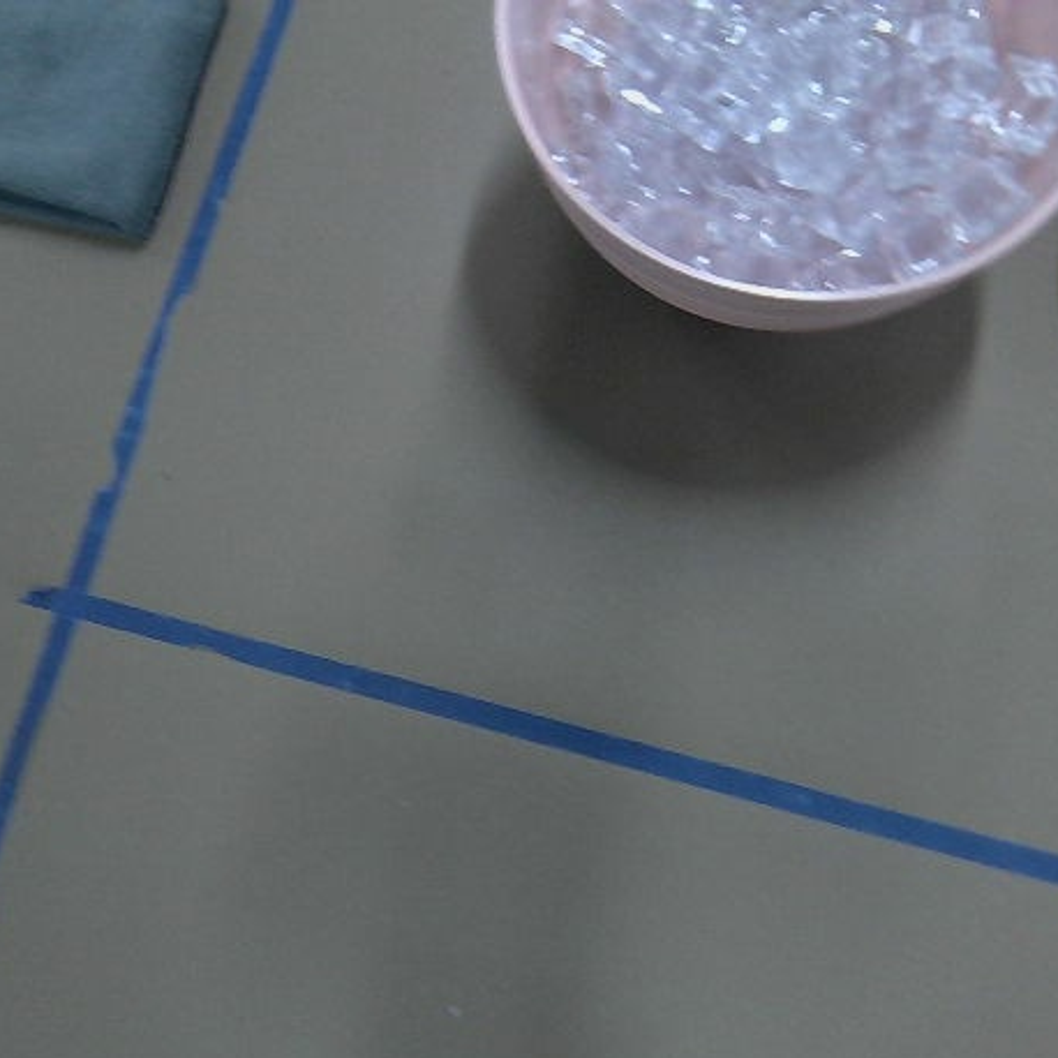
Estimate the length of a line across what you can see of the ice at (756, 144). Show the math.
Physical size: about 16.3 cm
Edges: (562, 144), (1049, 144)
Size in the image = 1049 - 562 = 487 px
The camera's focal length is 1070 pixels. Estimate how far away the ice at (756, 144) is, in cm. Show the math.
Distance = focal length * physical size / size in the image = 1070 * 16.3 / 487 = 35.8 cm
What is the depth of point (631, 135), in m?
0.38
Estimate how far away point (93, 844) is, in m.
0.39
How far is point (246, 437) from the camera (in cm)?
42.0
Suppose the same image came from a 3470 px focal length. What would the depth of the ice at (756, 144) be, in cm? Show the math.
Distance = focal length * physical size / size in the image = 3470 * 16.3 / 487 = 116.1 cm
